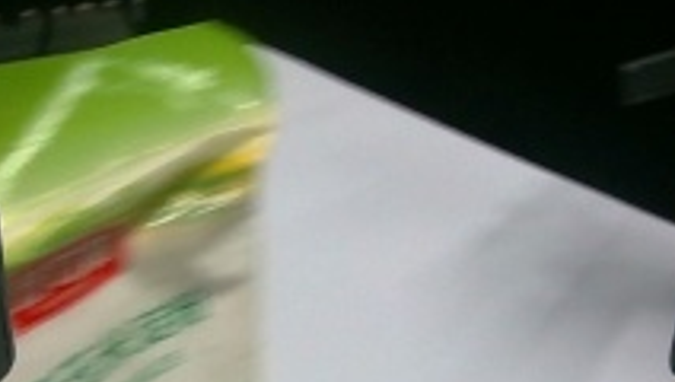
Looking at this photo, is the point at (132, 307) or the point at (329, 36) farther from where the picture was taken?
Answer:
point at (329, 36)
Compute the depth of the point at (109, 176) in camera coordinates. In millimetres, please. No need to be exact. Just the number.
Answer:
161
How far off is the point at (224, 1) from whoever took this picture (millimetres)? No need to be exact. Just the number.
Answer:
1442
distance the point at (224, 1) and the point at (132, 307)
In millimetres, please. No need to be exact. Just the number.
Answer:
1350
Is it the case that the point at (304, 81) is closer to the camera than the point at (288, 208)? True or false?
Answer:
false
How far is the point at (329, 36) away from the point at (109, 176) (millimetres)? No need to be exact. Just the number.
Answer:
1171
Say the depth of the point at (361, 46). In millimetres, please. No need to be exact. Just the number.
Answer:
1253
